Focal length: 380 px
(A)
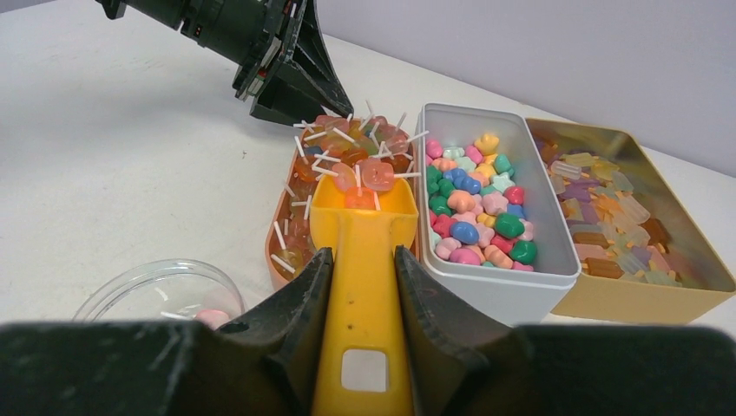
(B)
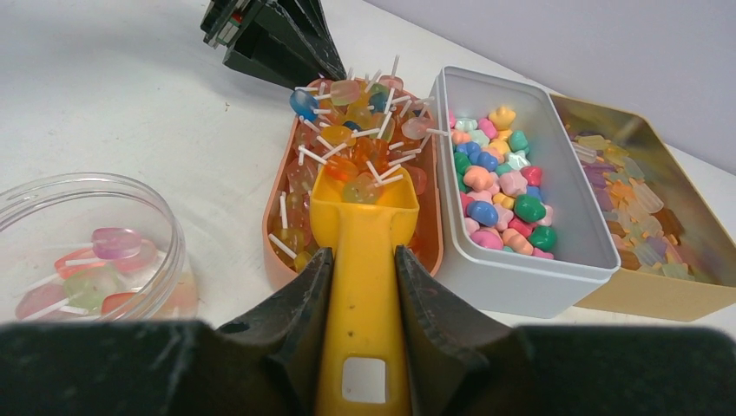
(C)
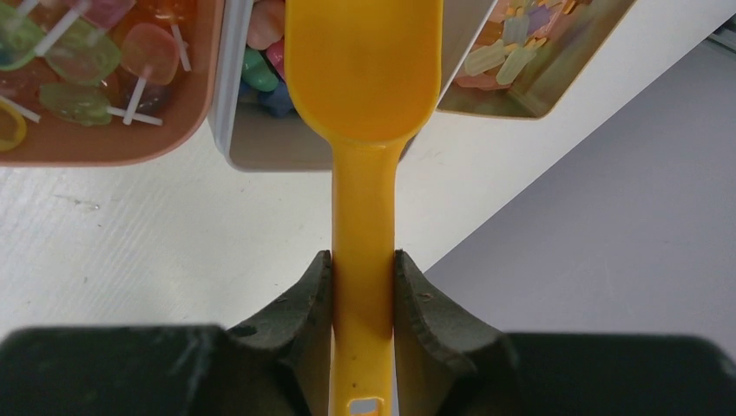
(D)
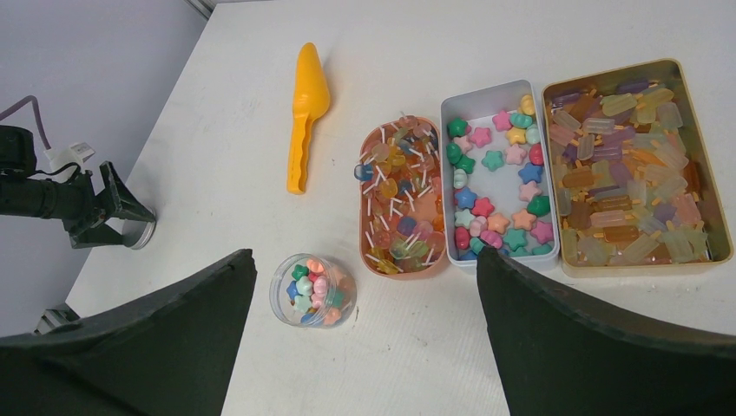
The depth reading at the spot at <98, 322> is 0.076 metres.
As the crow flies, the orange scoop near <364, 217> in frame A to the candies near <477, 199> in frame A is 0.200 metres.
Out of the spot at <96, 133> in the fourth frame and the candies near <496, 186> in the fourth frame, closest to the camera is the candies near <496, 186> in the fourth frame.
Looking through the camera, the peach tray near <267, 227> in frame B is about 0.201 metres away.
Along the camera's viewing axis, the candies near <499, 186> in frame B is 0.298 metres out.
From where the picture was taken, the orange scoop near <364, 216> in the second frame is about 0.152 metres away.
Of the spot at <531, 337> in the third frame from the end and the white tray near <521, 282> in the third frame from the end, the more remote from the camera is the white tray near <521, 282> in the third frame from the end.
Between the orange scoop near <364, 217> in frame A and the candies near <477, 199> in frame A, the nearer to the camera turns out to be the orange scoop.
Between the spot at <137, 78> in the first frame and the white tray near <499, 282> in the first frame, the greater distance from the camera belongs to the spot at <137, 78> in the first frame.
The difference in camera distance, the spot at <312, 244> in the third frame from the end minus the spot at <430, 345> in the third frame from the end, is 0.152 metres.
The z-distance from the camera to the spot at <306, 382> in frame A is 0.084 metres.
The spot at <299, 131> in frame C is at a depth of 0.200 metres.
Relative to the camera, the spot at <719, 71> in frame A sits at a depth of 0.370 metres.
